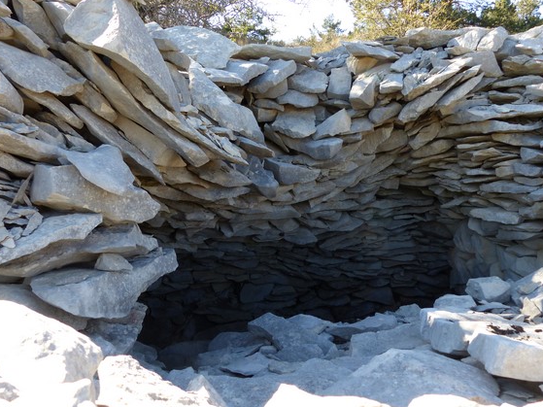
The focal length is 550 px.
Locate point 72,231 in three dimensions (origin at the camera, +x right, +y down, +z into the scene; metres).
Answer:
(-1.36, 0.19, 3.69)

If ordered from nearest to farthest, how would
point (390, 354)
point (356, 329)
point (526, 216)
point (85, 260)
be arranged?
point (390, 354) < point (85, 260) < point (356, 329) < point (526, 216)

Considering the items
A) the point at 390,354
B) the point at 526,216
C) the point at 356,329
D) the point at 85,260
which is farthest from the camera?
the point at 526,216

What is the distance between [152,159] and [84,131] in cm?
64

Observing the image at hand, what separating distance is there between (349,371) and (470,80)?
4082 millimetres

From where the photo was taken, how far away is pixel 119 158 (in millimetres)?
4214

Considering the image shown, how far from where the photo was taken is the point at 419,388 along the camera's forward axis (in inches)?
119

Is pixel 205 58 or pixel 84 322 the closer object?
pixel 84 322

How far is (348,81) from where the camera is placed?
652cm

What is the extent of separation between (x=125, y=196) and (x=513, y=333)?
2.88 meters

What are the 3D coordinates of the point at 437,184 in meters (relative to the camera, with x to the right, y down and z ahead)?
(2.35, -0.28, 7.79)

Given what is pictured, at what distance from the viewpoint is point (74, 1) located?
4418 mm

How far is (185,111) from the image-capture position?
191 inches

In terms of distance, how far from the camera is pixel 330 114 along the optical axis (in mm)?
6660

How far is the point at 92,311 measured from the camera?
368 cm

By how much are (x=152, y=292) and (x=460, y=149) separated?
488cm

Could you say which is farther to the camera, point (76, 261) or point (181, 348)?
point (181, 348)

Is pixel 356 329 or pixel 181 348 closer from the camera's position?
pixel 356 329

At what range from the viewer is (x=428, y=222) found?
8710 mm

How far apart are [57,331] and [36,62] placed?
2342 mm

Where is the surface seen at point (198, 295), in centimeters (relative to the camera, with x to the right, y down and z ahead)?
(-118, 149, 880)

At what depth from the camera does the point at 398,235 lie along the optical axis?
28.8 feet

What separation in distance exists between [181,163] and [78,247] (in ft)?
5.01
